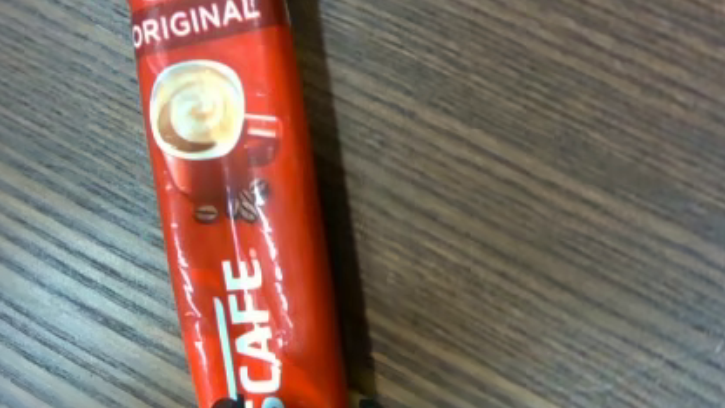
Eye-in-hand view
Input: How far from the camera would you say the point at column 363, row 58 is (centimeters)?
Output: Around 9.6 centimeters.
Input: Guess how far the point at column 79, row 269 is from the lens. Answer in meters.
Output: Around 0.113 meters.
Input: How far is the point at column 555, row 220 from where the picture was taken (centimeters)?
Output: Around 9.5 centimeters.
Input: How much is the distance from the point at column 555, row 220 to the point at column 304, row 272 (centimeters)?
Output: Around 4.1 centimeters.
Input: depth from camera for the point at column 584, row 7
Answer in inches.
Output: Around 3.5 inches.
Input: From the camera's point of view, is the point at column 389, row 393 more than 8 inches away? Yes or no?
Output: No.
